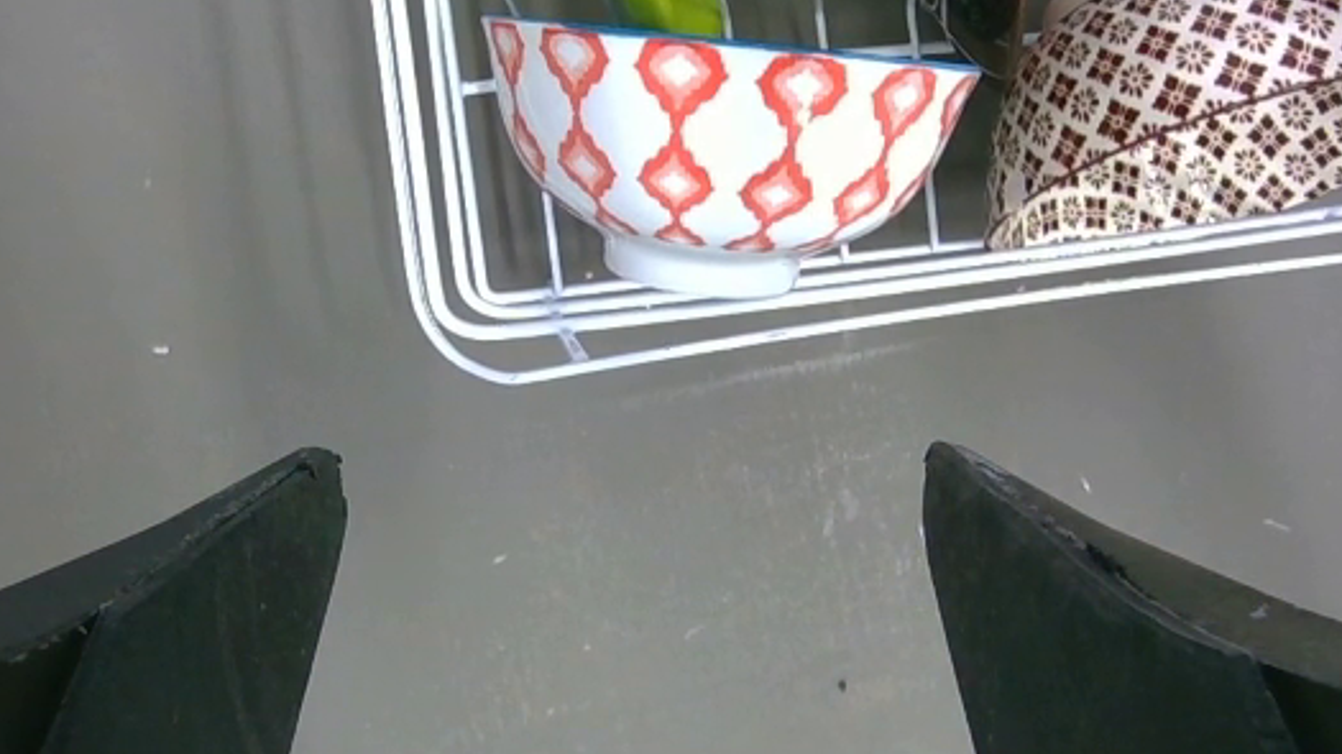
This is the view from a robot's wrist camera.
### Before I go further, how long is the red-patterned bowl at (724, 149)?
9.6 centimeters

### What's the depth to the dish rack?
30.8 centimeters

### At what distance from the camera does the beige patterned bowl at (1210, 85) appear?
23.4 centimeters

